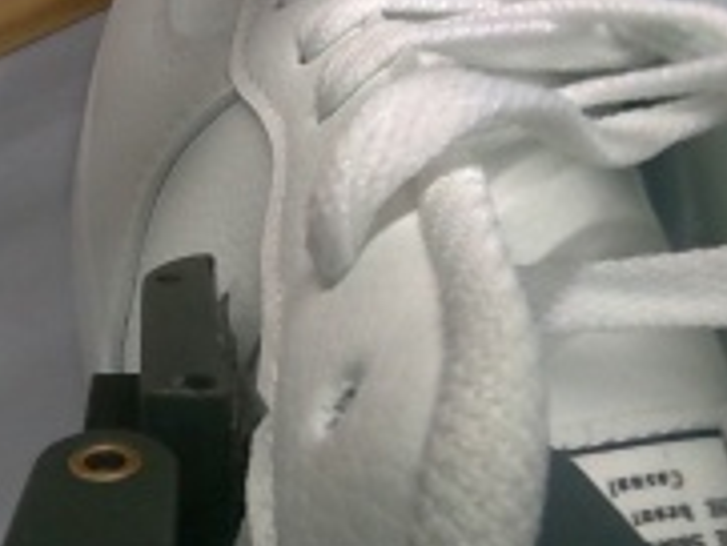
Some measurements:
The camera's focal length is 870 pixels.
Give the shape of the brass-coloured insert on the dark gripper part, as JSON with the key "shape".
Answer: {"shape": "ring"}
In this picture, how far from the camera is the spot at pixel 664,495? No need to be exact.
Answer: 0.10 m.
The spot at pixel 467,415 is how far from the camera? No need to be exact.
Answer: 0.07 m.
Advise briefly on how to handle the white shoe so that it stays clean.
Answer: Use clean, dry grippers
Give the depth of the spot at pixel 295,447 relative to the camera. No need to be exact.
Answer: 0.08 m.
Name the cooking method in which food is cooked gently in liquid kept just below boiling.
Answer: Simmering
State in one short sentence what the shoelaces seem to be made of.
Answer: They seem to be made of woven fabric.
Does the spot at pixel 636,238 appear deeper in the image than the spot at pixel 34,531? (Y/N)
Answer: Y.
